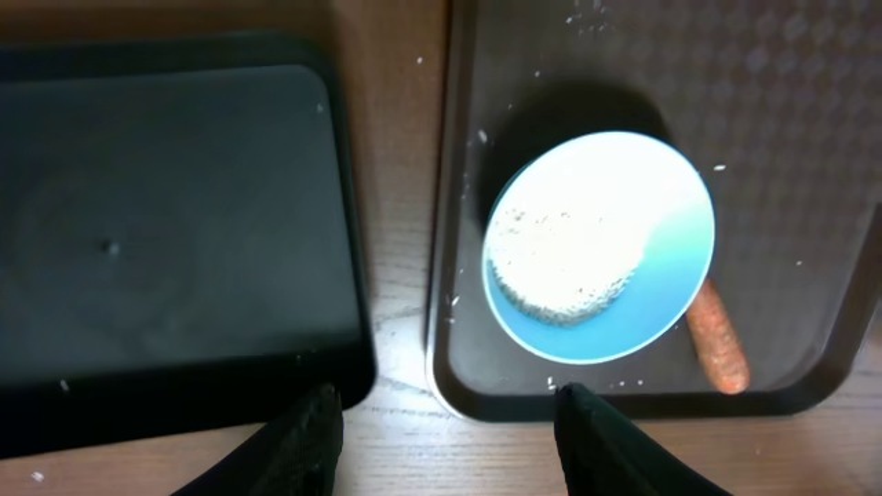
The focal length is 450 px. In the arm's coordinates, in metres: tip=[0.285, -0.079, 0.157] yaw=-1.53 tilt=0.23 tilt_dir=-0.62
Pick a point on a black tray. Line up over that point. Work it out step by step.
Black tray: pixel (185, 302)
Going straight down, the gripper lands at: (401, 228)
Error right in the picture ≈ -0.122 m
Error up in the picture ≈ -0.039 m
Picture right, in the arm's axes = (cos(yaw), sin(yaw)) = (cos(-1.53), sin(-1.53)) = (0.041, -0.999)
Picture up, in the arm's axes = (-sin(yaw), cos(yaw)) = (0.999, 0.041)
Move = error right * picture right + error up * picture up = -0.122 * (0.041, -0.999) + (-0.039) * (0.999, 0.041) = (-0.044, 0.120) m
Target = tip + move = (0.285, -0.079) + (-0.044, 0.120) = (0.241, 0.041) m
Distance to move = sqrt((-0.044)^2 + 0.120^2) = 0.128 m
Already lined up (within 0.02 m)? 0.128 >= 0.02, so no
